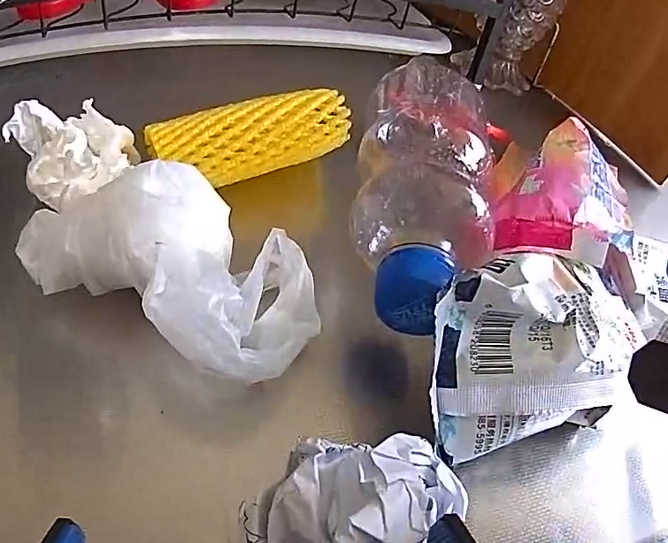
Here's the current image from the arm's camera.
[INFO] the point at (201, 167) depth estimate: 23 centimetres.
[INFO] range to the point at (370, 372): 20 centimetres.
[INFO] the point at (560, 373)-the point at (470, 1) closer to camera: The point at (560, 373).
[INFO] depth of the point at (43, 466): 15 centimetres.
